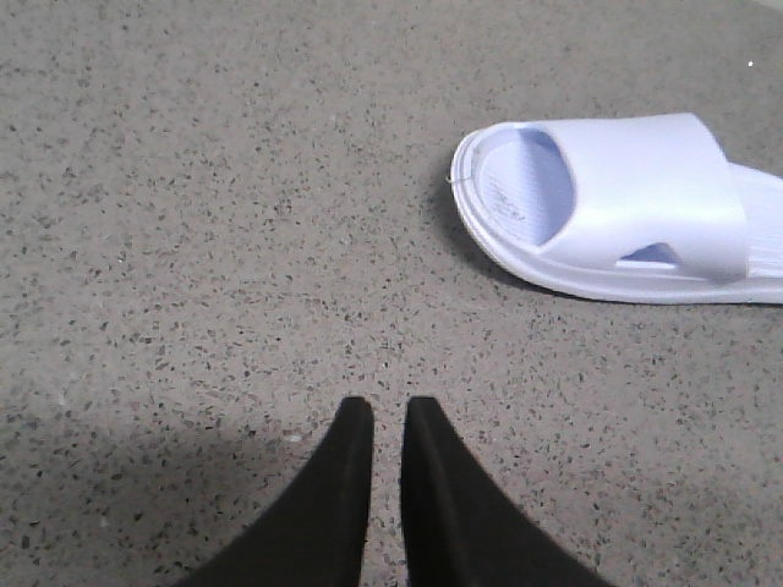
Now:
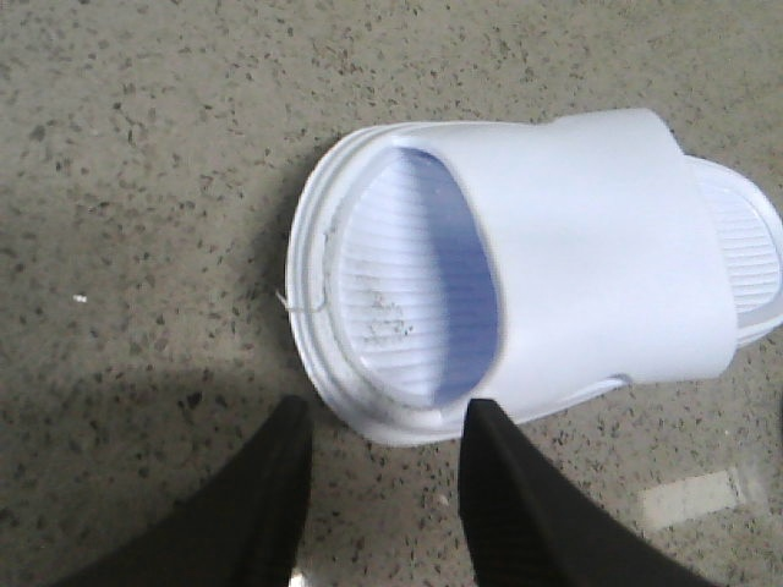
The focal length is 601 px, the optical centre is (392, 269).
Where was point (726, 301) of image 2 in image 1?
[737, 202]
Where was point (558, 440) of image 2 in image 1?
[637, 328]
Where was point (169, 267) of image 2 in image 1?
[389, 180]
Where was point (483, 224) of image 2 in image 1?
[566, 152]
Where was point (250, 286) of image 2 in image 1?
[429, 197]
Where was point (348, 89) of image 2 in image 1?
[490, 117]
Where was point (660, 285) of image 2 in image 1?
[686, 190]
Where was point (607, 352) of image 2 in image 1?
[649, 223]
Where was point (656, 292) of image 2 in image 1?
[684, 193]
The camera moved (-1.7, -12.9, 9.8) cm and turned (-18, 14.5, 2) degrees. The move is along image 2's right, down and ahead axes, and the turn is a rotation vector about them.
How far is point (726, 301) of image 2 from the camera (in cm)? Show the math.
Match in image 1: (737, 202)
Lens distortion: small
Corrected for the turn = (737, 202) rotated by (18, -14.5, -2) degrees = (571, 5)
Shift in y = 5 − 301 = -296 px
Pixels from centre = 5 − 269 = -264 px
Depth = (focal length × move down − pixels from centre × move ahead) ÷ shift = (601 × (-12.9) − (-264) × 9.8) ÷ (-296) = (-7752.9 − (-2587.2)) ÷ (-296) = -5165.7 ÷ (-296) = 17.5 cm
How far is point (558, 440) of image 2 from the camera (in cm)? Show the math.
Match in image 1: (637, 328)
Lens distortion: small
Corrected for the turn = (637, 328) rotated by (18, -14.5, -2) degrees = (474, 133)
Shift in y = 133 − 440 = -307 px
Pixels from centre = 133 − 269 = -136 px
Depth = (focal length × move down − pixels from centre × move ahead) ÷ shift = (601 × (-12.9) − (-136) × 9.8) ÷ (-307) = (-7752.9 − (-1332.8)) ÷ (-307) = -6420.1 ÷ (-307) = 20.9 cm
